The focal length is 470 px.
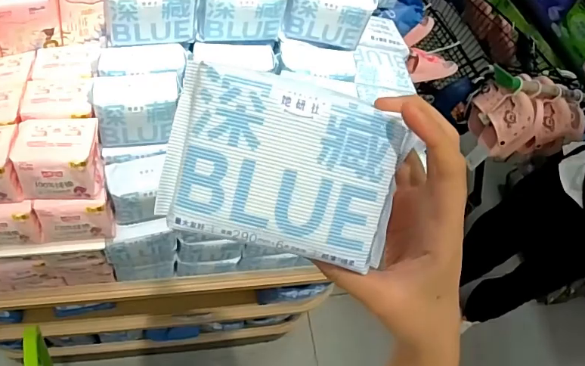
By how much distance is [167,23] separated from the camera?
565 mm

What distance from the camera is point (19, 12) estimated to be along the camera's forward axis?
0.525 meters

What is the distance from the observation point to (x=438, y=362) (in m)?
0.288

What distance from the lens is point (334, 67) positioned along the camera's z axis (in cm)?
65.0

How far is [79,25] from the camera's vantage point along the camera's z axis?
1.931 ft

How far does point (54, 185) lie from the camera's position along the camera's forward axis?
0.510 m

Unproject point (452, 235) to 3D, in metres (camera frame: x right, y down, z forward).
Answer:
(0.088, 0.026, 0.244)

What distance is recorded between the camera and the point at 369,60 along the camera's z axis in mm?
726

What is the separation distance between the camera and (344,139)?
0.766 ft

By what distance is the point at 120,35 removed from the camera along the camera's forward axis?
0.563m

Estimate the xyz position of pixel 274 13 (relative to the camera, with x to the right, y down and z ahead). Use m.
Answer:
(-0.019, -0.229, 0.597)

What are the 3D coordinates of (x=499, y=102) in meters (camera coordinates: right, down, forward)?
(0.542, -0.228, 1.131)
